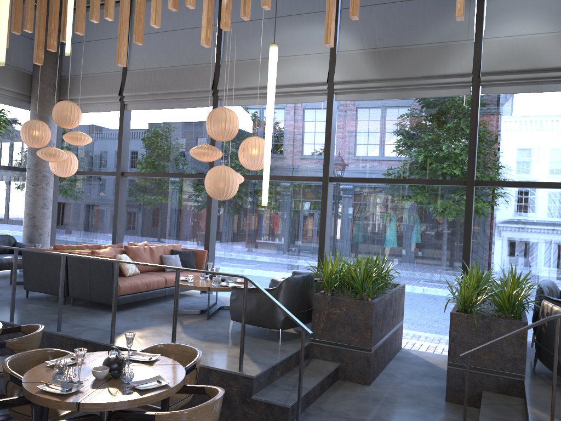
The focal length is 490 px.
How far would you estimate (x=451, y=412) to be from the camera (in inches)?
182

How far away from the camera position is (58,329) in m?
5.28

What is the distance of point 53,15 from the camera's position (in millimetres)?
6081

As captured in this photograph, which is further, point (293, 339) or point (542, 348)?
point (293, 339)

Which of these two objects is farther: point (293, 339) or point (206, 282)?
point (206, 282)

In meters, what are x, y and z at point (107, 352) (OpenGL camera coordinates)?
(-1.42, -1.16, -3.97)

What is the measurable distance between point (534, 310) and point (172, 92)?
6.57m

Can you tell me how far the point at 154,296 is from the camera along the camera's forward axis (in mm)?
6987

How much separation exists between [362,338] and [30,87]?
27.1 ft

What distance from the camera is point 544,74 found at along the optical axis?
620 cm

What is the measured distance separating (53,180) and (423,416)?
8228mm

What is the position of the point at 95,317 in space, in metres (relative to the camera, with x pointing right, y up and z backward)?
(-2.30, -1.33, -6.05)

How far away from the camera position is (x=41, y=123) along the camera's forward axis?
819cm

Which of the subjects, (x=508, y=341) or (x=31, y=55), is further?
(x=31, y=55)

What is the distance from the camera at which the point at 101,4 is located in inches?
375

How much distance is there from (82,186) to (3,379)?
17.0 ft

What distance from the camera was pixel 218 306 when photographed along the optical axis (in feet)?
23.6

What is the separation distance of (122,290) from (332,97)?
4.11 m

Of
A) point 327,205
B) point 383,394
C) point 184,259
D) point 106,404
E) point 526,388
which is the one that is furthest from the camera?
point 184,259

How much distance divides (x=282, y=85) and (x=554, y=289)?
4783 mm

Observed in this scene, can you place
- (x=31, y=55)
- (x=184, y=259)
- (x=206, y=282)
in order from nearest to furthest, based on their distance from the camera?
(x=206, y=282), (x=184, y=259), (x=31, y=55)

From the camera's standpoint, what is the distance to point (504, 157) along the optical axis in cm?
2202

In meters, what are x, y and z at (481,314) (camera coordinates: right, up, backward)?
(2.06, -1.06, -4.97)
